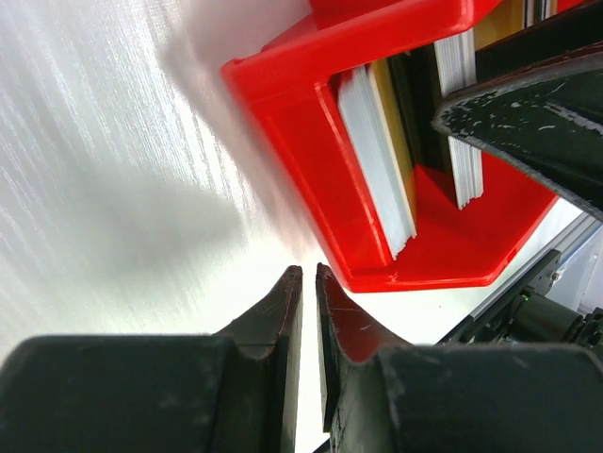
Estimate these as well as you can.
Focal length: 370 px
<question>Hey, which is nearer the camera, pixel (501, 321) or pixel (540, 113)?
Options: pixel (540, 113) | pixel (501, 321)</question>
<answer>pixel (540, 113)</answer>
<question>what is distance of pixel (471, 332) to the camera
Options: 1.308 m | 0.206 m | 0.707 m | 0.382 m</question>
<answer>0.382 m</answer>
<question>Pixel (208, 125) farther than pixel (285, 305) by?
Options: 0.037 m | 0.019 m</question>
<answer>0.037 m</answer>
<question>Depth check: which is nearer the camera, pixel (198, 217) or pixel (415, 159)?
Options: pixel (198, 217) | pixel (415, 159)</question>
<answer>pixel (198, 217)</answer>
<question>From pixel (198, 217), how far is pixel (540, 113)?
Options: 0.065 m | 0.127 m | 0.091 m | 0.178 m</question>
<answer>0.127 m</answer>
